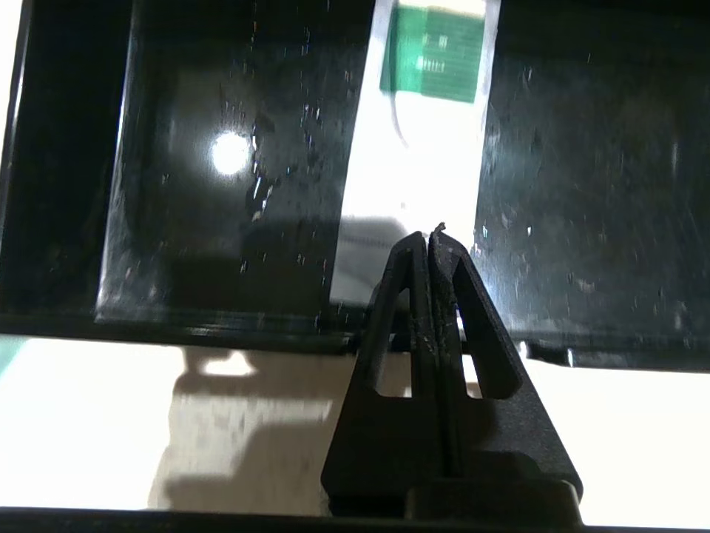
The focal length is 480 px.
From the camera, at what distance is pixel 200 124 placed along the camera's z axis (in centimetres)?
15.4

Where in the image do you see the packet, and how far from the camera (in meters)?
[424,141], 0.146 meters

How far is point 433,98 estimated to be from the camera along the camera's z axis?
0.481 ft

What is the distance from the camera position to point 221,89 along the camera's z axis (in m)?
0.15

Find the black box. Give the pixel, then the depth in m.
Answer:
(231, 326), 0.150 m

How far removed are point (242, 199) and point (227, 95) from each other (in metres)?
0.03

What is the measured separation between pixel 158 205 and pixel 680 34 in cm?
17.7

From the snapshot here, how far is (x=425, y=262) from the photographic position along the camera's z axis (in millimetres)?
122

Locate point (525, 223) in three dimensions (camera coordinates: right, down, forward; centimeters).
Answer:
(5.4, -1.4, 14.8)

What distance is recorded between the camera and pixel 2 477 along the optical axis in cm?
15.0

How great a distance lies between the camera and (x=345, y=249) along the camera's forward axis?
5.82 inches

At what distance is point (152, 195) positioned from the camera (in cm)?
15.3

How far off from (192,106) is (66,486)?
12.1cm

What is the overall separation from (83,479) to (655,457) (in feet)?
0.57

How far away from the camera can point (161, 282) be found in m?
0.15

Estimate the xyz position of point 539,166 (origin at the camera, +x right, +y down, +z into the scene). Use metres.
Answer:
(0.059, -0.032, 0.149)
